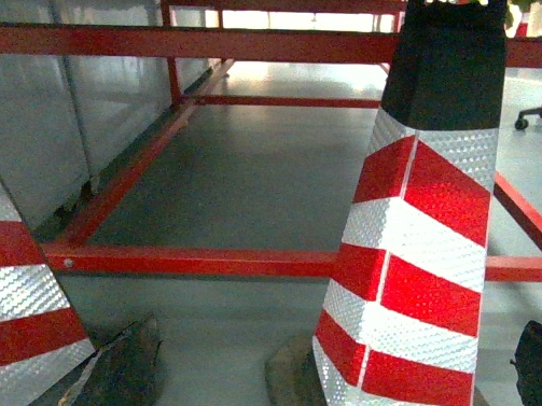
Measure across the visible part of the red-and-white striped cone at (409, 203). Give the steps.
Physical span: about 16.2 cm
Edge pixels: (353, 198), (488, 212)
Span in pixels = sqrt((488 - 353)^2 + (212 - 198)^2) = 136 px
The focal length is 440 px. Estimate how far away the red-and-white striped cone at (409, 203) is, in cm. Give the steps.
Depth = focal length * physical span / span in pixels = 440 * 16.2 / 136 = 52.4 cm
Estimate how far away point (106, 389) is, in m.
0.08
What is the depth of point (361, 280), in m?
0.54
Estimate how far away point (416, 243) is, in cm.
48.4
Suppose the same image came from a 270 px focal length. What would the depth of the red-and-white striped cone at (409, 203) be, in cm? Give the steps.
Depth = focal length * physical span / span in pixels = 270 * 16.2 / 136 = 32.2 cm
